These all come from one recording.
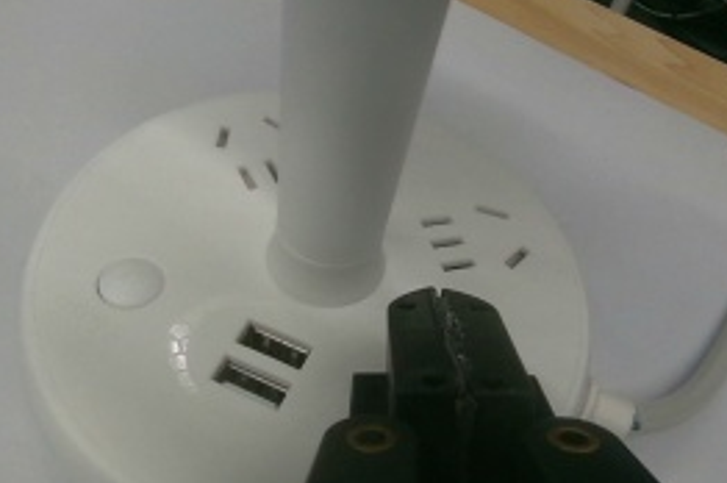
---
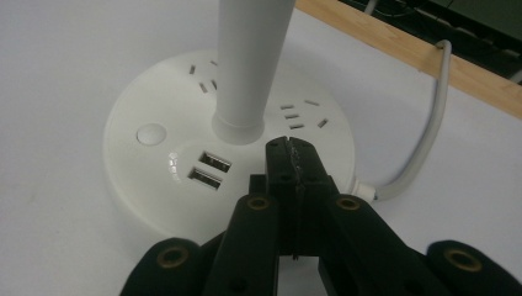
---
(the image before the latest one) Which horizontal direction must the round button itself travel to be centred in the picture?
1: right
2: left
1
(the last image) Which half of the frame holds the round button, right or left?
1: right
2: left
2
